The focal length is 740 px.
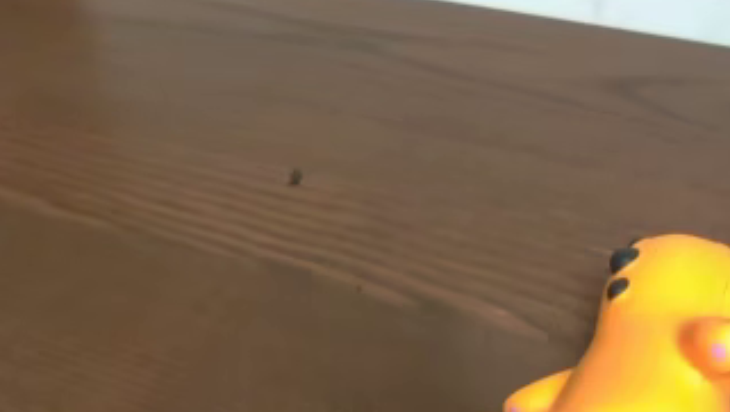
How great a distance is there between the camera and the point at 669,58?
537 millimetres

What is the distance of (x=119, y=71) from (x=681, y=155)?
0.370m

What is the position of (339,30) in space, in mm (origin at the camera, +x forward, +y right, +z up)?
(573, -18, 134)

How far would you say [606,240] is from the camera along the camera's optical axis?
37.0 centimetres

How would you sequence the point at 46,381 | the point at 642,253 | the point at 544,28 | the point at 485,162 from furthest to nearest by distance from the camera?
the point at 544,28 → the point at 485,162 → the point at 46,381 → the point at 642,253

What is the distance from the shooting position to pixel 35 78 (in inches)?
20.00

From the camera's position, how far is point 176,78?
1.672ft

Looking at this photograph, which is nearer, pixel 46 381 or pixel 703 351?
pixel 703 351

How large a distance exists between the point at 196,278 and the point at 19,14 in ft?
1.166

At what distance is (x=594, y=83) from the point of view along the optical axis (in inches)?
19.95

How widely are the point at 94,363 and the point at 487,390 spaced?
0.531 feet

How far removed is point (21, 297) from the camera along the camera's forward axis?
34.0 centimetres

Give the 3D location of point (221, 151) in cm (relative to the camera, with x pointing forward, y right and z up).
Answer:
(43.7, -8.2, 3.1)

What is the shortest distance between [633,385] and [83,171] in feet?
1.048

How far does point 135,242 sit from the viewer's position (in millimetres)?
370

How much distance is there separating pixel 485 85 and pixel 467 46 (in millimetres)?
61

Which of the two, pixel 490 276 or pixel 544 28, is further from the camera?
pixel 544 28

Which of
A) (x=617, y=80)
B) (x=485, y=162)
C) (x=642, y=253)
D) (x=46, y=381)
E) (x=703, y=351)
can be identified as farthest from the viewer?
(x=617, y=80)

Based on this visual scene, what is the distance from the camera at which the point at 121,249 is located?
0.366 meters

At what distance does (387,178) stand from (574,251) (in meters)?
0.112

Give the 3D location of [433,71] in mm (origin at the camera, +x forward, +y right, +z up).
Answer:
(518, 49, 93)

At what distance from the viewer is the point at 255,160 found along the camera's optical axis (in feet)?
1.403

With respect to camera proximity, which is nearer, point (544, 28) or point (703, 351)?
point (703, 351)
